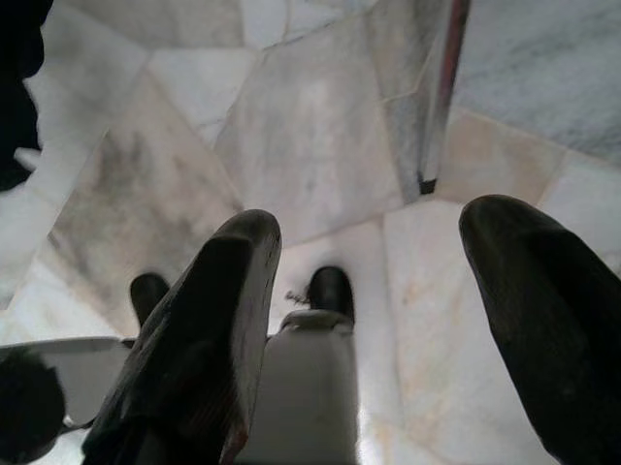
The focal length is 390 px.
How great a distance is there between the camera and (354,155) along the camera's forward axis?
1.923 feet

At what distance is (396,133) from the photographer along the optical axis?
580 millimetres

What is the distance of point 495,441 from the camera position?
0.593 metres

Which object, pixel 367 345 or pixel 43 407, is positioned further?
pixel 367 345

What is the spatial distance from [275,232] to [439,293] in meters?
0.534

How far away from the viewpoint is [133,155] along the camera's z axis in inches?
23.96

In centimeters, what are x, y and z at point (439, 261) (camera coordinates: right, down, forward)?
(19.1, 4.9, 58.2)

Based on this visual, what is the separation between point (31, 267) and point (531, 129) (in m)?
0.801

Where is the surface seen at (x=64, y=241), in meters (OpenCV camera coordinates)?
(-0.393, 0.021, 0.620)

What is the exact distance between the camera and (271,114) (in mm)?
595

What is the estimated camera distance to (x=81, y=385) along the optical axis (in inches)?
14.34

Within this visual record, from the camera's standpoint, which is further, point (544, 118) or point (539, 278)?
point (544, 118)

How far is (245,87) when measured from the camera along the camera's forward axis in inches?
23.49

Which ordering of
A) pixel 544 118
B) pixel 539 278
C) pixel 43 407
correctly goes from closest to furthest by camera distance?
1. pixel 539 278
2. pixel 43 407
3. pixel 544 118

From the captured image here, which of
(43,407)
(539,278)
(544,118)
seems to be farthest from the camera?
(544,118)

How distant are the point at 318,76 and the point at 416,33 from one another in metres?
0.156

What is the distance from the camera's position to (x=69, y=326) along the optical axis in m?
0.626

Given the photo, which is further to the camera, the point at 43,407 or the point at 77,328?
the point at 77,328

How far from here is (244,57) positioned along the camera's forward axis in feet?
1.954

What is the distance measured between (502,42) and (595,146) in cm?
20.4

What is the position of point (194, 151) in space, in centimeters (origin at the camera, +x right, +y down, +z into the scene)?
(-18.0, -11.9, 60.3)

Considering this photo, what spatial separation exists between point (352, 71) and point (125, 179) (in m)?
0.388
